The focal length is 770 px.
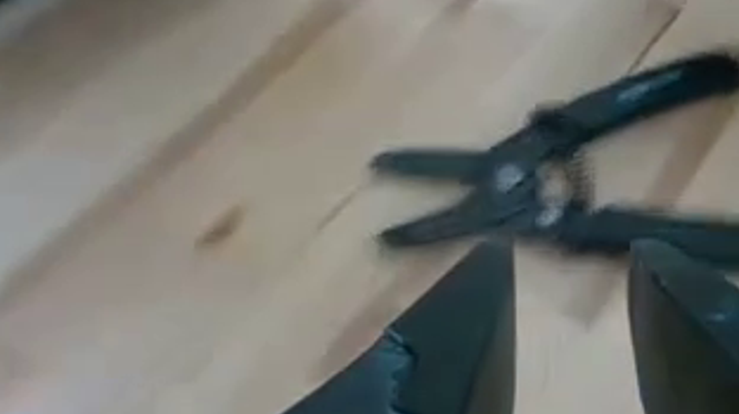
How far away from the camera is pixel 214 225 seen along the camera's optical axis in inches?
11.40

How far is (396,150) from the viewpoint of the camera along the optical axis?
0.968 ft

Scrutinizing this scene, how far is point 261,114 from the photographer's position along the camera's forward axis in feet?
1.03

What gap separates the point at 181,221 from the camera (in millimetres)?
293

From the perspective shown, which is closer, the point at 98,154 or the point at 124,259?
the point at 124,259

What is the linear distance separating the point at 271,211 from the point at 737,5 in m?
0.22

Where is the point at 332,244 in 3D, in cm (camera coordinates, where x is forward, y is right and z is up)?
(27.9, -1.2, -1.3)

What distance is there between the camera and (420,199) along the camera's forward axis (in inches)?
11.13

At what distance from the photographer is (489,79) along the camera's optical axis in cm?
31.0

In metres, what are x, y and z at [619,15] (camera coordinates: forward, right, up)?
(0.319, 0.109, 0.084)

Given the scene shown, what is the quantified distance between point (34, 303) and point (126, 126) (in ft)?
0.25

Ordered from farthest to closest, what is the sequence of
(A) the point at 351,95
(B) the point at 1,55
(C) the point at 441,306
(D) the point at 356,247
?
(B) the point at 1,55
(A) the point at 351,95
(D) the point at 356,247
(C) the point at 441,306

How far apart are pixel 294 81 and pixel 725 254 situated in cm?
18.2

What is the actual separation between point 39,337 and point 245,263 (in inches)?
2.67

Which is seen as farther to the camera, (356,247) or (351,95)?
(351,95)

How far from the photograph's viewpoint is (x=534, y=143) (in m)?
0.28

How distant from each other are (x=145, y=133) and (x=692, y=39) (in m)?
0.23

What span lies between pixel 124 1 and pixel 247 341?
18.2cm

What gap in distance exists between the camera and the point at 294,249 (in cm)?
28.0

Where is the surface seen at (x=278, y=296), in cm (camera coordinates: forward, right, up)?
(27.1, -2.9, -3.0)

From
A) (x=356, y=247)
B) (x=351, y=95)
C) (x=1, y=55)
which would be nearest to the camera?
(x=356, y=247)

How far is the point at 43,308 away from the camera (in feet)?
0.93

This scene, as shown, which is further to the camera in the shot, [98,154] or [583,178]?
[98,154]
